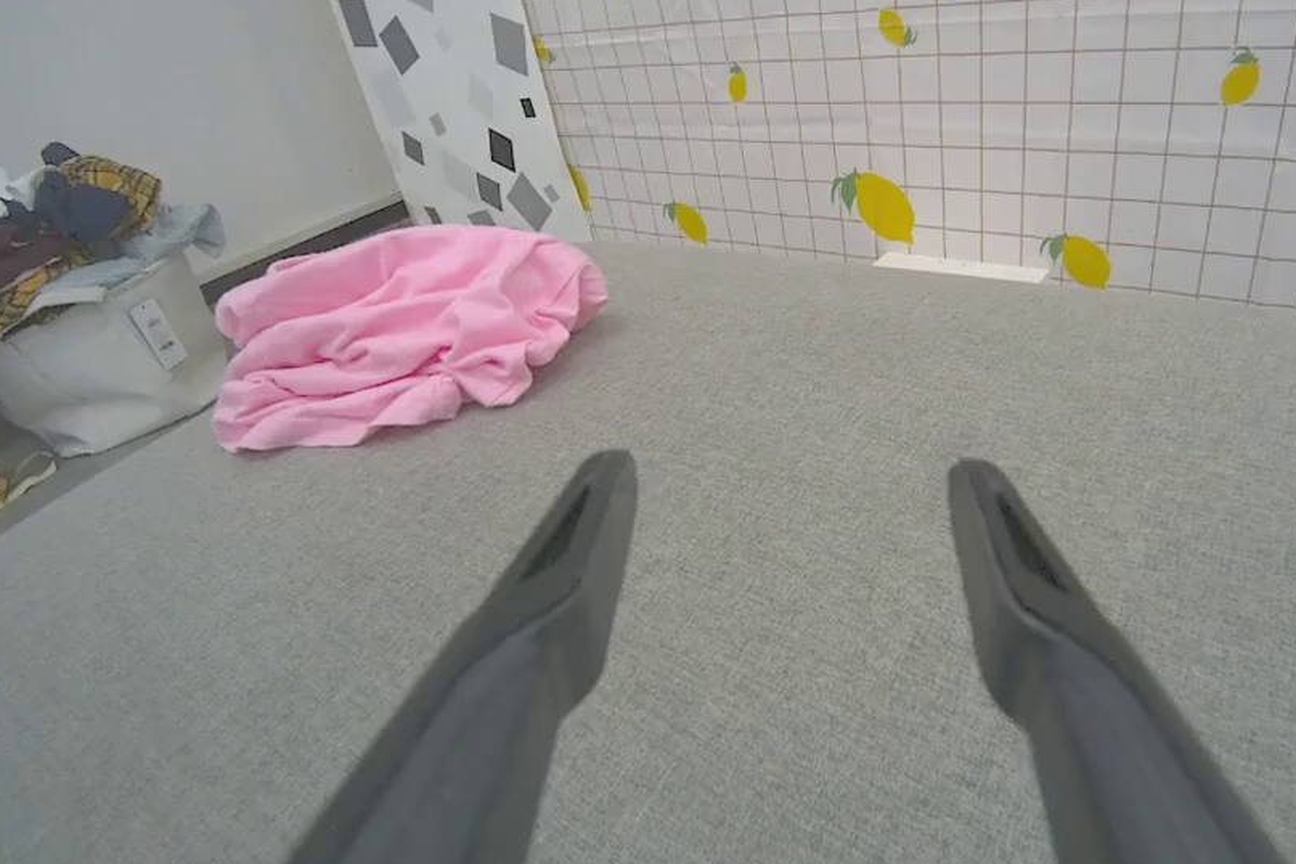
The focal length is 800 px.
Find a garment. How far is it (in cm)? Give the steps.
Location: (402, 325)
Edges: (228, 374), (602, 279)
Apparent size = √((602 − 228)² + (374 − 279)²) = 386 px
Physical size ≈ 19.6 cm
Depth = focal length × physical size ÷ apparent size = 800 × 19.6 ÷ 386 = 40.6 cm
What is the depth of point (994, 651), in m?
0.086
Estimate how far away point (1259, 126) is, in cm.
72.9
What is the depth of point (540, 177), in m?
1.323
